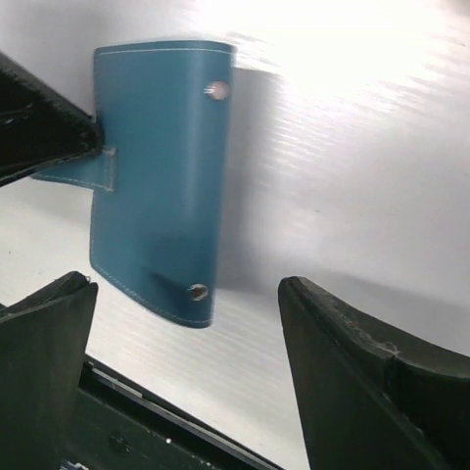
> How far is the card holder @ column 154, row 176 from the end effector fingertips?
I estimate 1.7 in.
